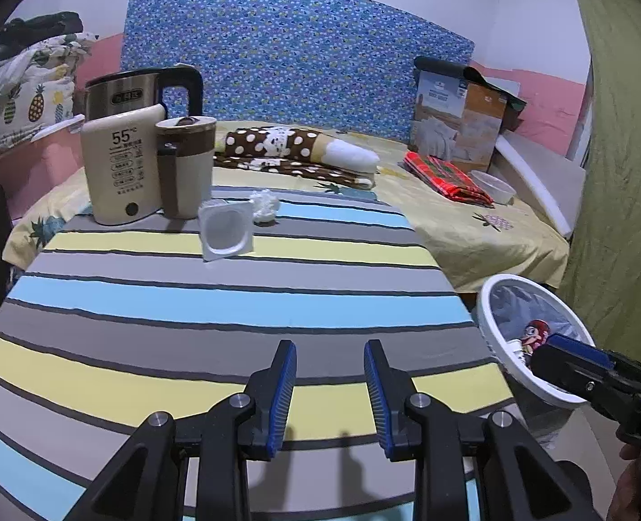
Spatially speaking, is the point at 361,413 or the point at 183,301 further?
the point at 183,301

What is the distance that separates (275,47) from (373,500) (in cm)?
156.6

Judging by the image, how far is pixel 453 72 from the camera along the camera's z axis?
92.2 cm

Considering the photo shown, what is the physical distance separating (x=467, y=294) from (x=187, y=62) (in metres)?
1.594

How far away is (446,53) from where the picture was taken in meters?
1.166

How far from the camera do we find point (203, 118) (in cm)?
33.3

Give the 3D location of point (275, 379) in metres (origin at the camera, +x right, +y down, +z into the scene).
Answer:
(-0.016, 0.041, 0.090)

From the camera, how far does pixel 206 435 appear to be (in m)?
0.060

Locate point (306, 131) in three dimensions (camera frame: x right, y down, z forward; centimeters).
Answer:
(-4.3, -38.1, 75.9)

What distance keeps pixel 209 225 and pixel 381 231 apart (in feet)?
0.822

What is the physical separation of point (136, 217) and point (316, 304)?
0.974 feet

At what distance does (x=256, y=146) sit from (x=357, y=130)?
882 millimetres

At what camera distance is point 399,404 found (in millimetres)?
75

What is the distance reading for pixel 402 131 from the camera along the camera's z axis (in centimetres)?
145.8

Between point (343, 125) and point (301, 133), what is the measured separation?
76.1 centimetres

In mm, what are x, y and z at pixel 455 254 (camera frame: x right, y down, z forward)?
(354, -19, 672)

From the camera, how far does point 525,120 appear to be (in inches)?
40.69

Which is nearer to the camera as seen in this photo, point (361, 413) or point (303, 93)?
point (361, 413)

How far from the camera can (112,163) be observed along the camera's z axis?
0.279m

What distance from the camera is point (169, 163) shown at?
275 mm

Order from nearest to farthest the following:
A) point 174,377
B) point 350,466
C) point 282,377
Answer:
point 282,377
point 350,466
point 174,377

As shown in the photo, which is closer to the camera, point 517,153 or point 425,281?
point 425,281

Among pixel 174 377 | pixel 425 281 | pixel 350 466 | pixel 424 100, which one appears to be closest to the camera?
pixel 350 466
